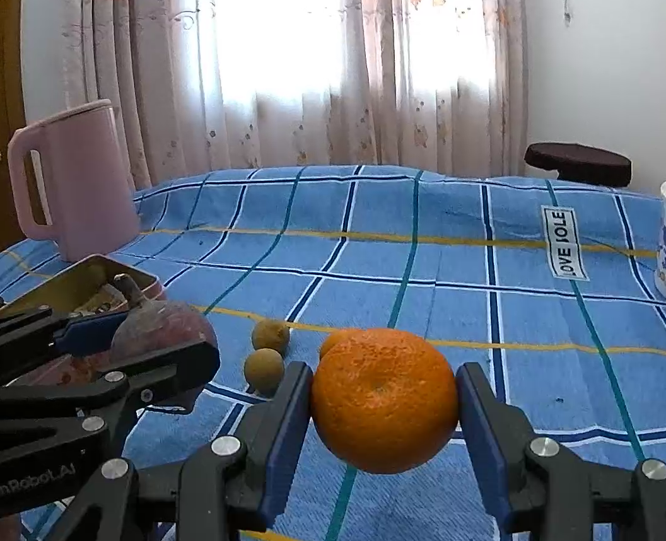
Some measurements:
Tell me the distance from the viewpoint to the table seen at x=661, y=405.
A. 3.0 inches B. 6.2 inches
B
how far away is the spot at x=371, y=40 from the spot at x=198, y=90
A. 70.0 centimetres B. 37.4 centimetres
A
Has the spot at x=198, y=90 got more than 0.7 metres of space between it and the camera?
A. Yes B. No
A
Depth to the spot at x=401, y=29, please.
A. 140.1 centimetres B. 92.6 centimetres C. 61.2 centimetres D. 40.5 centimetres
A
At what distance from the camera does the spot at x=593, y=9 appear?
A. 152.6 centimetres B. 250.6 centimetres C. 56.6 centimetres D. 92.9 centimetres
A
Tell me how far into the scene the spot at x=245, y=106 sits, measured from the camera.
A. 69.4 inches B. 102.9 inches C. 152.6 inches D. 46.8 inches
D
